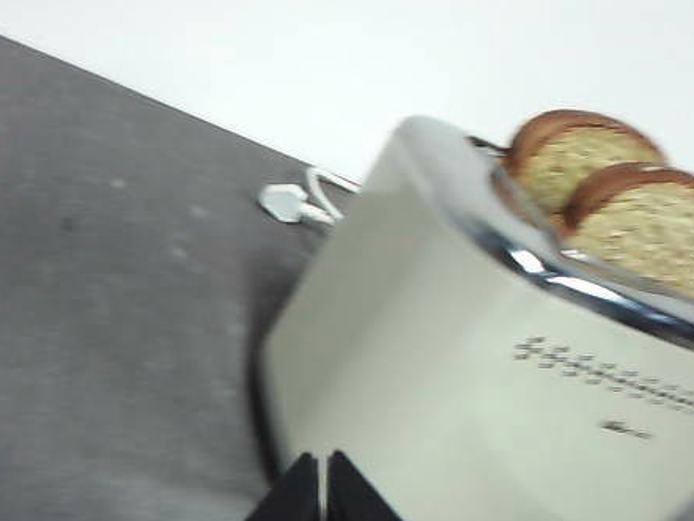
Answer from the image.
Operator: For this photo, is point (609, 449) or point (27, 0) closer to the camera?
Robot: Point (609, 449).
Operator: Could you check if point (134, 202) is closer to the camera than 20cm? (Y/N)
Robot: N.
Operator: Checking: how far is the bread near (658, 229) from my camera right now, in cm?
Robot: 34.3cm.
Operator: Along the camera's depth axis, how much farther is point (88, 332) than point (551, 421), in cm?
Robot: 7.5cm.
